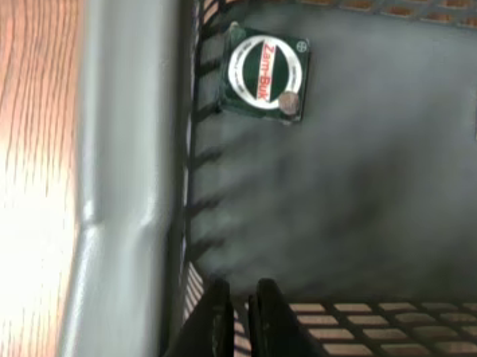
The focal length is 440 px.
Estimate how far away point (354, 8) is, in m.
0.33
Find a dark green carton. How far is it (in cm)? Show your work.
Position in the image: (265, 61)
Opposite edges: (222, 66), (307, 80)
Apparent size = √((307 - 222)² + (80 - 66)²) = 86 px
True size ≈ 6.3 cm
Depth = focal length × true size / apparent size = 440 × 6.3 / 86 = 32.2 cm
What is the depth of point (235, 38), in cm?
31.0
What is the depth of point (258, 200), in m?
0.31
